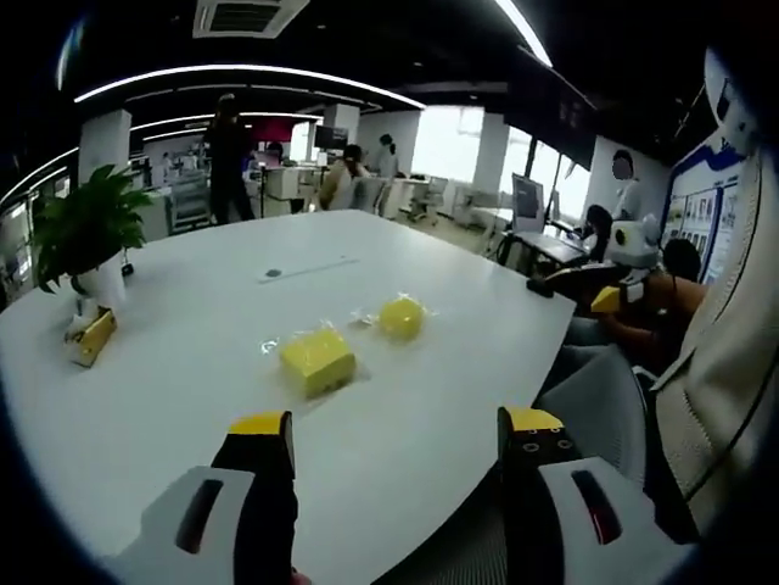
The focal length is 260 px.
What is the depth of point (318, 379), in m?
0.31
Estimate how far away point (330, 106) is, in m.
5.60
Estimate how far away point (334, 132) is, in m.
3.26
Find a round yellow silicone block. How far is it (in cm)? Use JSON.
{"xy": [402, 316], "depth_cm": 45.4}
